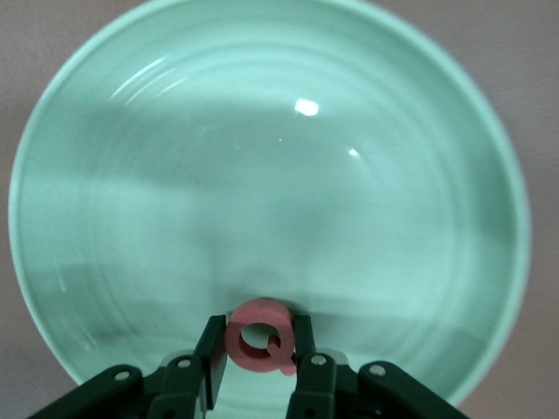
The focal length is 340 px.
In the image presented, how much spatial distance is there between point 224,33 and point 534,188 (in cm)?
13.5

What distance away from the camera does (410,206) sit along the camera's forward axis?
137mm

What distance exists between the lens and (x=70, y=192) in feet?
0.466

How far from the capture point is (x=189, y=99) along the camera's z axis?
0.135 metres

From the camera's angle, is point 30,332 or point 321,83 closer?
point 321,83

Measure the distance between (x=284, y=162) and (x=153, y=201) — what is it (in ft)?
0.197

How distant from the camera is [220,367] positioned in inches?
5.65

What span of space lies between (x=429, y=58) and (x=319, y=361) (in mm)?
108

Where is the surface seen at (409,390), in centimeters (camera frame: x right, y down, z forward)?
(3.8, 5.3, 9.9)

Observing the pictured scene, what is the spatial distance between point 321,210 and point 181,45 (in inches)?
3.30

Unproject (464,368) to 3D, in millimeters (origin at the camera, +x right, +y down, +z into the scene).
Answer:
(72, 62, 132)

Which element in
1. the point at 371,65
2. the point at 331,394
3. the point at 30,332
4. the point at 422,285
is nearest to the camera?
the point at 331,394

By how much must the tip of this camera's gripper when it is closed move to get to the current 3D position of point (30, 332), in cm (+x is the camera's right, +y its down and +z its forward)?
(-12.1, 0.4, 1.2)

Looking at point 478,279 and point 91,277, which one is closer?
point 478,279

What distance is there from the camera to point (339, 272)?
0.486ft

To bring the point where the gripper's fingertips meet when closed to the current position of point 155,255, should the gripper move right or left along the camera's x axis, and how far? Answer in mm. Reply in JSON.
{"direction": "left", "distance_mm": 47}

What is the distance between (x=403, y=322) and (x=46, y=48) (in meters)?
0.192

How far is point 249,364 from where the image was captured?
14.8 centimetres

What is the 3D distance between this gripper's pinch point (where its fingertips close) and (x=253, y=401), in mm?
33

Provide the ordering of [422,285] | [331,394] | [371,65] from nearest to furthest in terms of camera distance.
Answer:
[331,394] → [371,65] → [422,285]

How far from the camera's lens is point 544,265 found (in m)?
0.142

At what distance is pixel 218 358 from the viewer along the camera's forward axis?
0.139 metres

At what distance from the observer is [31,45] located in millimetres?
140

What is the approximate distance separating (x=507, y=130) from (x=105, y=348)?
0.654 ft

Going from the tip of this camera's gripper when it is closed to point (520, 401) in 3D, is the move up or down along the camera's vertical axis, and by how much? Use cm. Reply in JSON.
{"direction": "down", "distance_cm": 3.1}

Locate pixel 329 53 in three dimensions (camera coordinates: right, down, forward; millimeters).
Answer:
(18, -58, 124)
